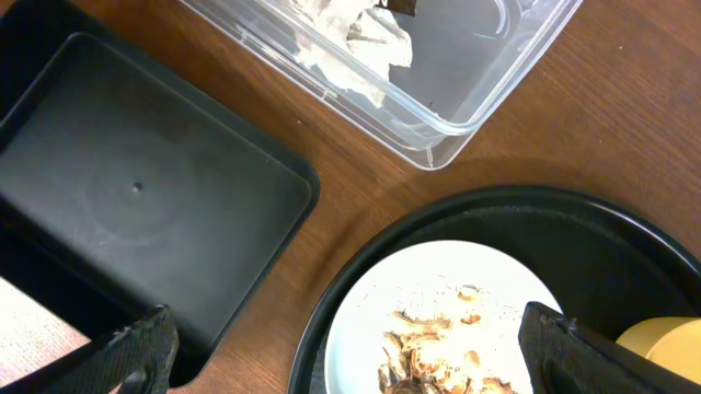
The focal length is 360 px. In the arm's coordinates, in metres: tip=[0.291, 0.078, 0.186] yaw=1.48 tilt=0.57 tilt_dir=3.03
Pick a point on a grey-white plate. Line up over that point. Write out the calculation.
Grey-white plate: pixel (439, 286)
Going straight down, the gripper lands at: (347, 268)
Error right in the image ≈ 0.073 m
Error up in the image ≈ -0.014 m
Image right, in the arm's axes = (cos(yaw), sin(yaw)) = (cos(1.48), sin(1.48)) = (0.091, 0.996)
Image up, in the arm's axes = (-sin(yaw), cos(yaw)) = (-0.996, 0.091)
Move = error right × image right + error up × image up = 0.073 × (0.091, 0.996) + (-0.014) × (-0.996, 0.091) = (0.021, 0.071) m
Goal = tip + move = (0.291, 0.078) + (0.021, 0.071) = (0.312, 0.149) m
Length of the move = √(0.021² + 0.071²) = 0.074 m
Lined up already (within 0.02 m)? 0.074 ≥ 0.02, so no
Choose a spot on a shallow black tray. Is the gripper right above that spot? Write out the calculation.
Shallow black tray: pixel (130, 197)
Going straight down, the gripper lands at: (347, 268)
Error right in the image ≈ -0.178 m
Error up in the image ≈ 0.054 m
Image right, in the arm's axes = (cos(yaw), sin(yaw)) = (cos(1.48), sin(1.48)) = (0.091, 0.996)
Image up, in the arm's axes = (-sin(yaw), cos(yaw)) = (-0.996, 0.091)
Move = error right × image right + error up × image up = -0.178 × (0.091, 0.996) + 0.054 × (-0.996, 0.091) = (-0.070, -0.172) m
Goal = tip + move = (0.291, 0.078) + (-0.070, -0.172) = (0.221, -0.094) m
Length of the move = √((-0.070)² + (-0.172)²) = 0.186 m
Lined up (within 0.02 m)? 0.186 ≥ 0.02, so no
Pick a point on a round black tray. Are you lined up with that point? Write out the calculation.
Round black tray: pixel (613, 229)
Going straight down, the gripper lands at: (347, 268)
Error right in the image ≈ 0.215 m
Error up in the image ≈ 0.031 m
Image right, in the arm's axes = (cos(yaw), sin(yaw)) = (cos(1.48), sin(1.48)) = (0.091, 0.996)
Image up, in the arm's axes = (-sin(yaw), cos(yaw)) = (-0.996, 0.091)
Move = error right × image right + error up × image up = 0.215 × (0.091, 0.996) + 0.031 × (-0.996, 0.091) = (-0.011, 0.217) m
Goal = tip + move = (0.291, 0.078) + (-0.011, 0.217) = (0.280, 0.295) m
Length of the move = √((-0.011)² + 0.217²) = 0.217 m
Lined up (within 0.02 m)? 0.217 ≥ 0.02, so no
